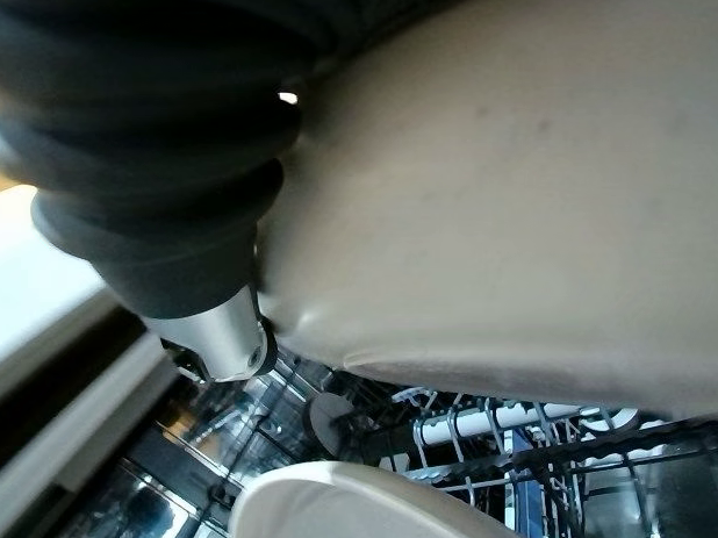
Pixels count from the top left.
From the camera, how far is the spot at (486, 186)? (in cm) ~8.7 cm
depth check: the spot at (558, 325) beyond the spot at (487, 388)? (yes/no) No
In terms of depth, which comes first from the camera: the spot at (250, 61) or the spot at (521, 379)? The spot at (250, 61)
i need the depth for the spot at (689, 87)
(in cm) ~9.3 cm
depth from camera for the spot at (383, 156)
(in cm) ~9.2 cm
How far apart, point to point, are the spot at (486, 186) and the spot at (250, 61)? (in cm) ~5.6 cm
